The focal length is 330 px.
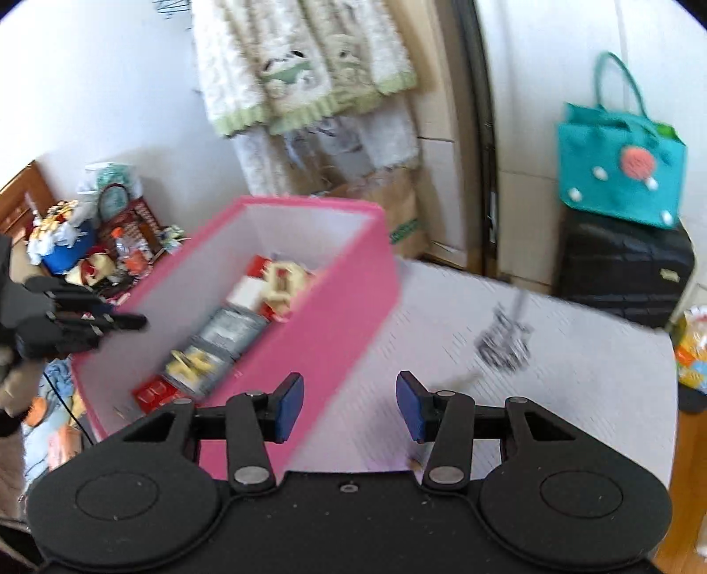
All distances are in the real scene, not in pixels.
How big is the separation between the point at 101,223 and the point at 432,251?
128.8 cm

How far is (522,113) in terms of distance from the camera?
638 millimetres

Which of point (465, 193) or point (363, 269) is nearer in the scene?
point (363, 269)

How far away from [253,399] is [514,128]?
89.8 centimetres

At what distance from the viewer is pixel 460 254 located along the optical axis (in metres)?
1.258

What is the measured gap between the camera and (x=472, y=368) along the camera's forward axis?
0.893ft

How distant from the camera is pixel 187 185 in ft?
3.824

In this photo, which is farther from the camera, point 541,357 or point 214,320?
point 214,320

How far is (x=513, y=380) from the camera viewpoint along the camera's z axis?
25.2 centimetres

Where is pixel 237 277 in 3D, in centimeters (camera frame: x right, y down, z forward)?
(-14.3, -3.8, 41.2)

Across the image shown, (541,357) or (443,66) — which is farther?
(443,66)

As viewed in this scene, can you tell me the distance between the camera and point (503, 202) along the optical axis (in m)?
0.867

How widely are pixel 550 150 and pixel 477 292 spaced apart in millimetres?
644

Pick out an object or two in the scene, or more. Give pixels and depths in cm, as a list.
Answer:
- white patterned counter (574,375): 23.4 cm

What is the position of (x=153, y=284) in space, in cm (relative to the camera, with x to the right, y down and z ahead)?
(-21.1, -2.4, 31.5)

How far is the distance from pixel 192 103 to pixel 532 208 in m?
1.280

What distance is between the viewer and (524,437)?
65 millimetres

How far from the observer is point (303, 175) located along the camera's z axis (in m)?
1.312
